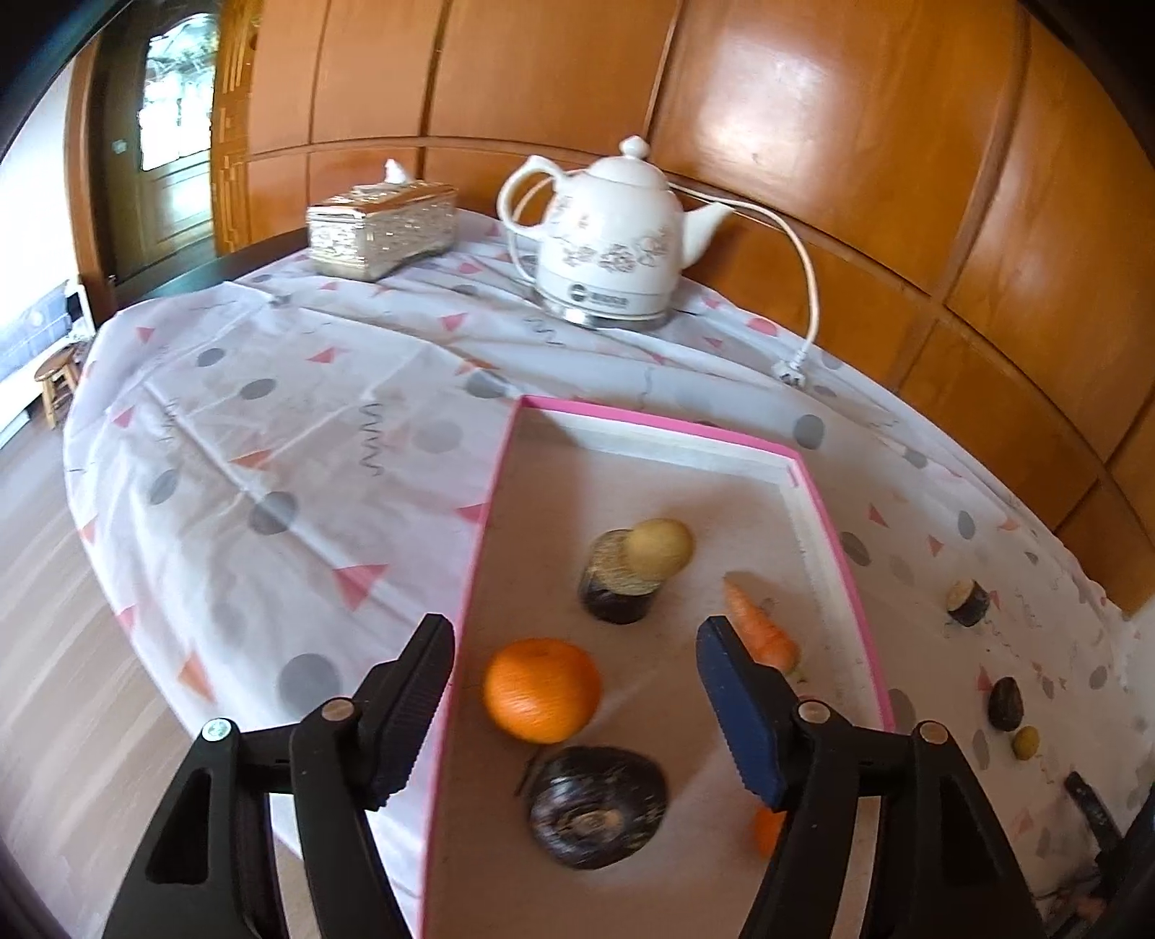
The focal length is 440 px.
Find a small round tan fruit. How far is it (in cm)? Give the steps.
Position in the image: (659, 546)
Endpoints: (624, 549), (694, 549)
Apparent size = 694 - 624 = 70 px
Real size ≈ 2.8 cm
Distance from the camera = focal length * real size / apparent size = 440 * 2.8 / 70 = 17.6 cm
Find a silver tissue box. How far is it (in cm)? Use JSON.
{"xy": [362, 232], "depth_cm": 37.4}
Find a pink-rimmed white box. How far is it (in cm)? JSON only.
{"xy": [579, 471], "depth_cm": 25.5}
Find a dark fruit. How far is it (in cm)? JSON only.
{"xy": [595, 800], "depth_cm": 11.2}
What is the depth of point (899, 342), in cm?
39.0
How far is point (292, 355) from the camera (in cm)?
30.2
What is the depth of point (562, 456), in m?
0.26
